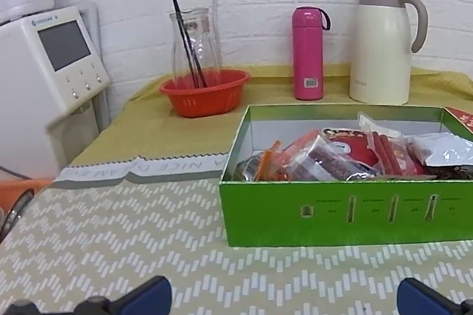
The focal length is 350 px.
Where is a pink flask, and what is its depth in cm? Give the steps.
Position in the image: (308, 54)
Edges: (292, 53), (323, 53)
Span in pixels = 323 - 292 = 31 px
Actual span ≈ 6.4 cm
Distance from the camera = focal length · actual span / span in pixels = 350 · 6.4 / 31 = 72.3 cm
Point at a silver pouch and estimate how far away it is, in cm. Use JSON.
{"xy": [452, 154], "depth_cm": 32.0}
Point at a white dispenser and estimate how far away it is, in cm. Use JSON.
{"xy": [15, 82], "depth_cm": 49.4}
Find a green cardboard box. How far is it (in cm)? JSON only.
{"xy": [370, 219], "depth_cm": 30.0}
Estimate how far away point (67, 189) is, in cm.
42.6
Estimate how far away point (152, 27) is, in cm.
69.0
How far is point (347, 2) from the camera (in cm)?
68.4
